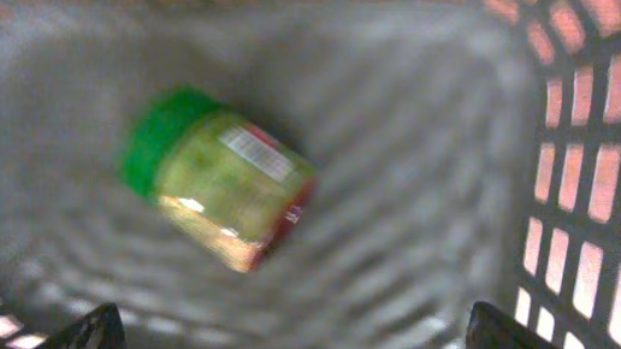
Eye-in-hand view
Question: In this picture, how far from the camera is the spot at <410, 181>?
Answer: 8.8 in

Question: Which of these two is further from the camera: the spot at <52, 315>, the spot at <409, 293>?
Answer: The spot at <52, 315>

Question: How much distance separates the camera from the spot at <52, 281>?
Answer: 11.3 in

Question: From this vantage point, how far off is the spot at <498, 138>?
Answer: 8.3 in

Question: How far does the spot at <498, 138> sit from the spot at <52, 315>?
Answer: 13.0 in

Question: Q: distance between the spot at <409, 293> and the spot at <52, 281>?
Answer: 10.2 in

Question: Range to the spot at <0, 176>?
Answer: 11.0 in

